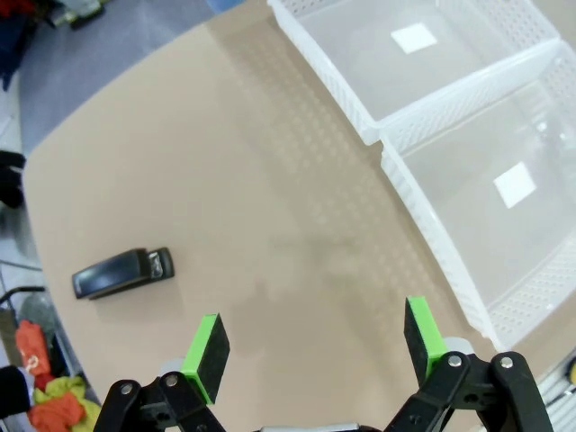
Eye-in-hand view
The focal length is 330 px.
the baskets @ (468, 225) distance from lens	29.8 cm
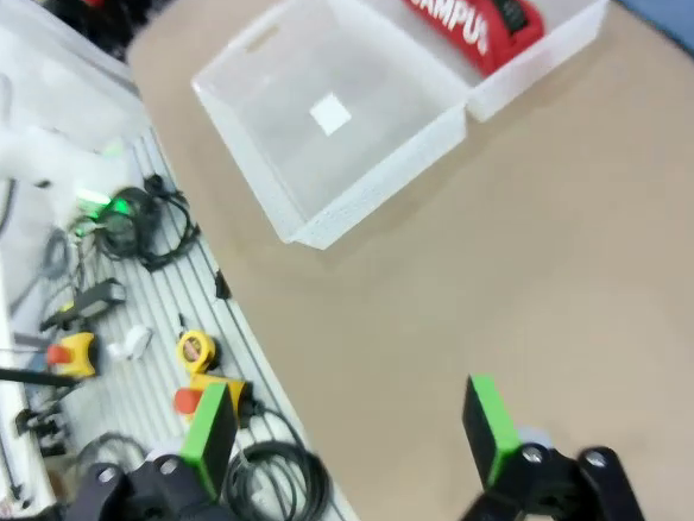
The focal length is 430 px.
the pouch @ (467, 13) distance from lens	40.0 cm
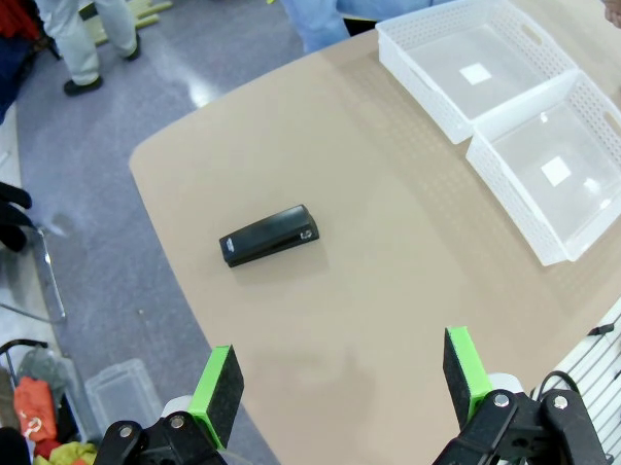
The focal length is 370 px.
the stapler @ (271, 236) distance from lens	43.0 cm
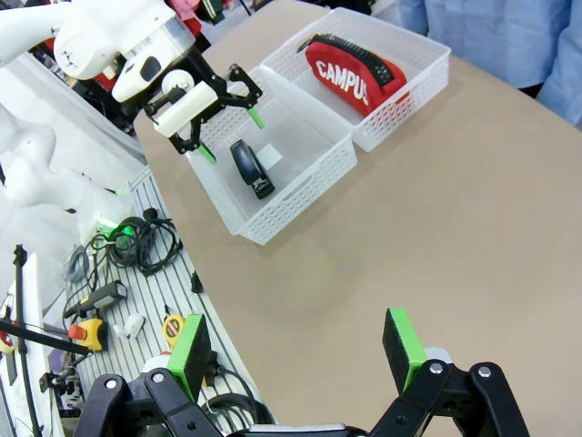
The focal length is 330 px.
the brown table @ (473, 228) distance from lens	37.3 cm
